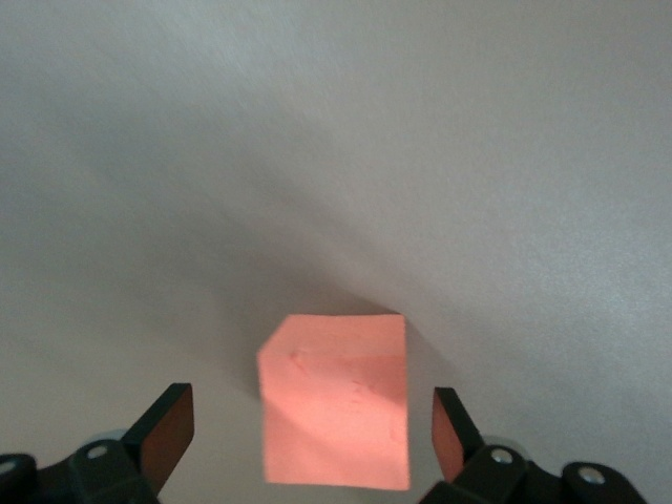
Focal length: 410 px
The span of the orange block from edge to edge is 60 millimeters.
